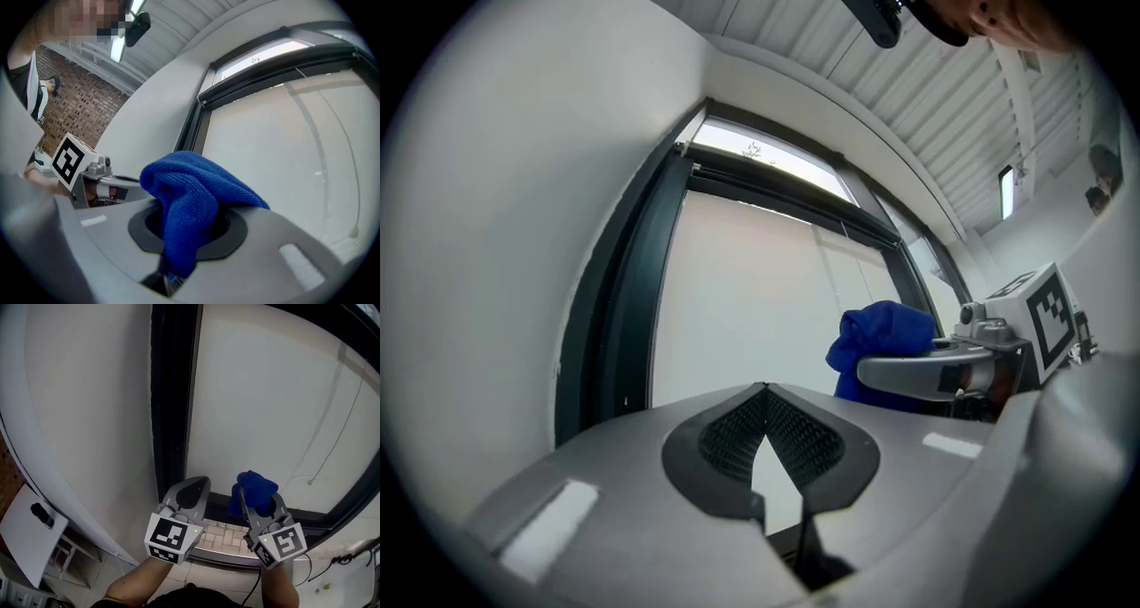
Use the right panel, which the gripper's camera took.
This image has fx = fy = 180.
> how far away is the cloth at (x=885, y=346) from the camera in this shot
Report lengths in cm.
11.2 centimetres.
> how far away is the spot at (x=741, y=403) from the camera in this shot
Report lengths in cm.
8.3 centimetres.
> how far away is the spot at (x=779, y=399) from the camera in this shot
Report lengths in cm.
9.1 centimetres.
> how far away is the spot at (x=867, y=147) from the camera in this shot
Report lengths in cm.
96.5 centimetres.
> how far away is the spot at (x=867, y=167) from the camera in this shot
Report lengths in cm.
112.9 centimetres.
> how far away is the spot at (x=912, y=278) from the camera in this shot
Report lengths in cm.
58.5 centimetres.
